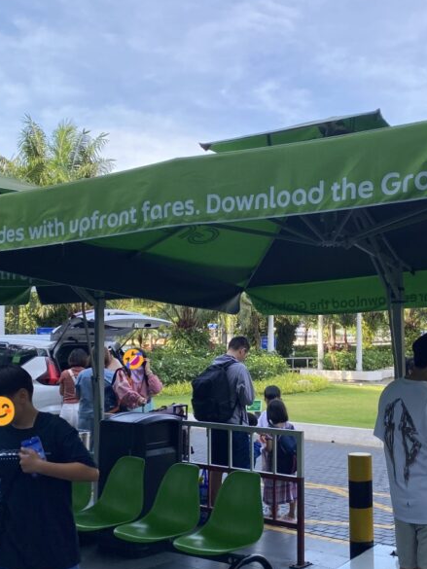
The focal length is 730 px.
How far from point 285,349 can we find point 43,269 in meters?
35.6

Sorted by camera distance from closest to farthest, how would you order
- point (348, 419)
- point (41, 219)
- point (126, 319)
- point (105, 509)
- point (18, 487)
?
1. point (18, 487)
2. point (41, 219)
3. point (105, 509)
4. point (126, 319)
5. point (348, 419)

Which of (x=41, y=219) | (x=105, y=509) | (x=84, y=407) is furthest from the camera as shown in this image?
(x=84, y=407)

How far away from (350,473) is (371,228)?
85.6 inches

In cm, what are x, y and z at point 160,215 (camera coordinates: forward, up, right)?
(358, 33, -25)

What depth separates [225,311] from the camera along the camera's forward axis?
7056 mm

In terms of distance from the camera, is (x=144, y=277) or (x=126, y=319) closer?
(x=144, y=277)

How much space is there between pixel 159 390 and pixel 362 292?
3.34m

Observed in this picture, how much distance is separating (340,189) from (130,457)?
338 cm

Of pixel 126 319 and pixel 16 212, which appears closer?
pixel 16 212

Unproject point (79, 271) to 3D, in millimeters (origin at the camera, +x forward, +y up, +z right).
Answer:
(5681, 95, -1018)

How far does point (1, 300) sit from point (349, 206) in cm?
555

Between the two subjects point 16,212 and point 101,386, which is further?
point 101,386

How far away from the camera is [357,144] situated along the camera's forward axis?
301 cm

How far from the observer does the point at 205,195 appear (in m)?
3.45

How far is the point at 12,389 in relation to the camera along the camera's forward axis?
3285mm

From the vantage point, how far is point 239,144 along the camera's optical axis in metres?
4.46

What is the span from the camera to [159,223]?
3577 mm

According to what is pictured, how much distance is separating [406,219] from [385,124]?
0.56m

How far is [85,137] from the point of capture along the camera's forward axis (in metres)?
29.9

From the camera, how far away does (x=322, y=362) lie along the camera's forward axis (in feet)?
108

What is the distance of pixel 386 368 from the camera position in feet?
112

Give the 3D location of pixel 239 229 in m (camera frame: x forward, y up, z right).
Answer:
(4.90, 0.37, 0.18)
